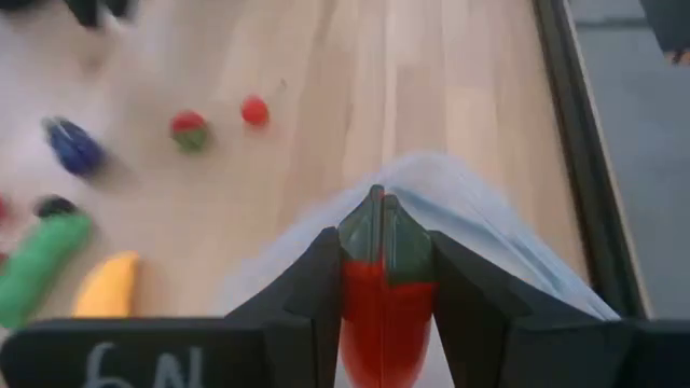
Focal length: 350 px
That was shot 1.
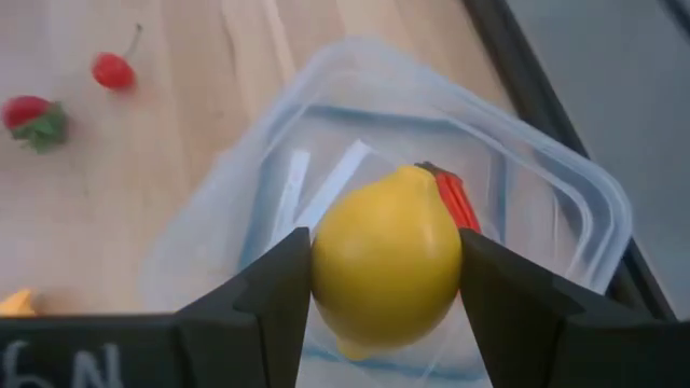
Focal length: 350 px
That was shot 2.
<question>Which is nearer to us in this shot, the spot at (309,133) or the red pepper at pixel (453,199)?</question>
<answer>the red pepper at pixel (453,199)</answer>
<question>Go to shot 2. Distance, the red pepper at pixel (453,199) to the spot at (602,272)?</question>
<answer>11.1 cm</answer>
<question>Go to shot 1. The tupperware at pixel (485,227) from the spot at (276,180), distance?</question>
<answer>17.8 cm</answer>
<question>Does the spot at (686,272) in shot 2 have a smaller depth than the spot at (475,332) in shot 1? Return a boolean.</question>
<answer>false</answer>
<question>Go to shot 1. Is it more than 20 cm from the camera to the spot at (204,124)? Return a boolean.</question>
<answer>true</answer>
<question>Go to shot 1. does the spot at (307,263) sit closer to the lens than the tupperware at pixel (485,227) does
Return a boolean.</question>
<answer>true</answer>
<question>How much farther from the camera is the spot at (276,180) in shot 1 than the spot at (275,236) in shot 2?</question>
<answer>8.2 cm</answer>
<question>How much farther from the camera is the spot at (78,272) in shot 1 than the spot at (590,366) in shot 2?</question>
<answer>23.3 cm</answer>
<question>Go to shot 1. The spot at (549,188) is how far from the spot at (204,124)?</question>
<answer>30.8 cm</answer>
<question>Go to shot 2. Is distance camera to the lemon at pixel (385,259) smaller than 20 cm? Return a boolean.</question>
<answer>true</answer>
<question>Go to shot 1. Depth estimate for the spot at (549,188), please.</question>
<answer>29.0 cm</answer>
